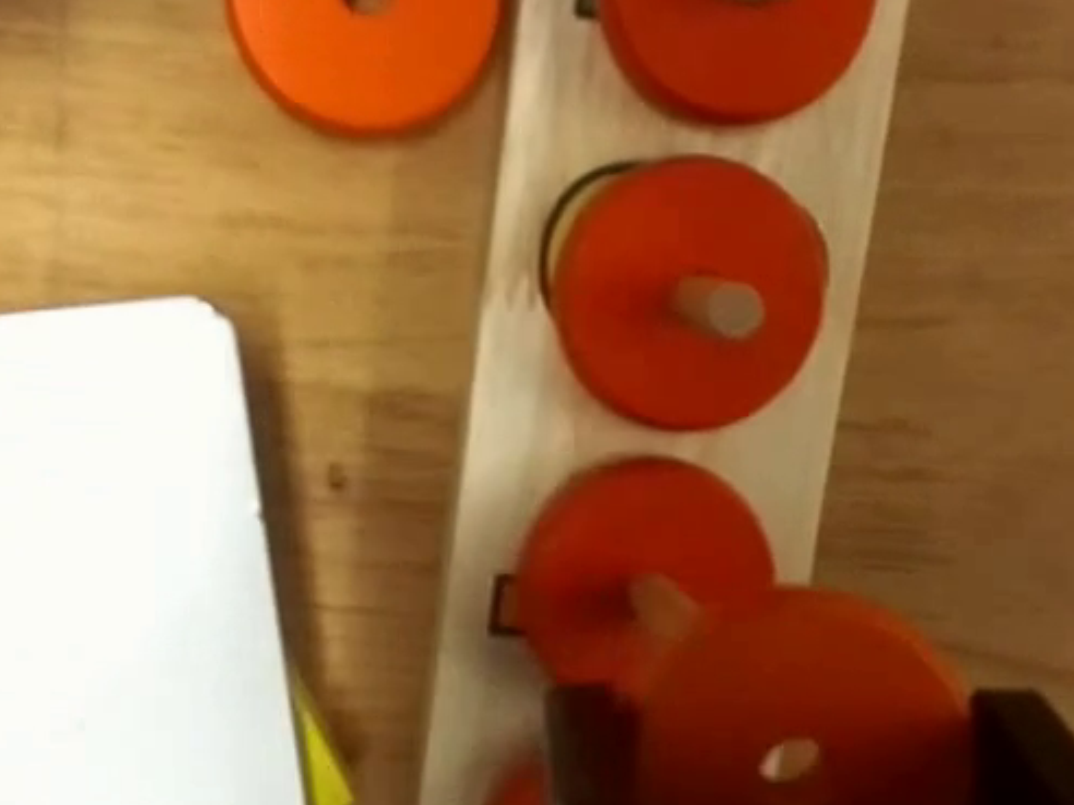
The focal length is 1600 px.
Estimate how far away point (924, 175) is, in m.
0.237
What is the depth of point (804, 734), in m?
0.161
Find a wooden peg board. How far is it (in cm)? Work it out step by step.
Position in the image: (586, 129)
Edges: (481, 304), (847, 351)
Apparent span = √((847 - 481)² + (351 - 304)²) = 369 px
Real span ≈ 5.3 cm
Distance = focal length × real span / apparent span = 1600 × 5.3 / 369 = 23.0 cm
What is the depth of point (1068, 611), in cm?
25.6
